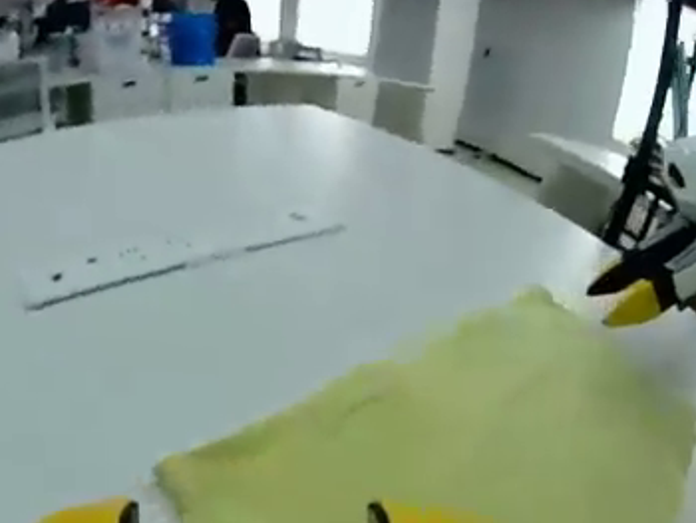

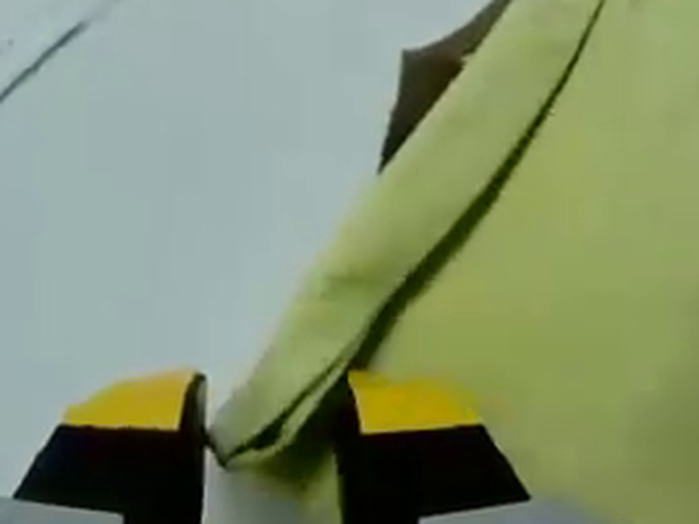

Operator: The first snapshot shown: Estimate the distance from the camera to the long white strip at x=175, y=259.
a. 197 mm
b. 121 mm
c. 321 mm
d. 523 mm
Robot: c
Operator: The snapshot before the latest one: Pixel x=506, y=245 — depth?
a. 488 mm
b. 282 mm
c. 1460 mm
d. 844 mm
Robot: a
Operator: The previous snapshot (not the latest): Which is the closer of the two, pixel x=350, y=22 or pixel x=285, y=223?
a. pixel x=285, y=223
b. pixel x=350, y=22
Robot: a
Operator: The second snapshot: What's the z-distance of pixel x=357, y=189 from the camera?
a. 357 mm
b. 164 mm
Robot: b
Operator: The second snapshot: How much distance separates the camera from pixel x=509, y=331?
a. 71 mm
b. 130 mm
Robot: b
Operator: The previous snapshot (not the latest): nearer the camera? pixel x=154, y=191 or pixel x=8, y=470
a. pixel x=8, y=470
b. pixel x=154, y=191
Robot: a
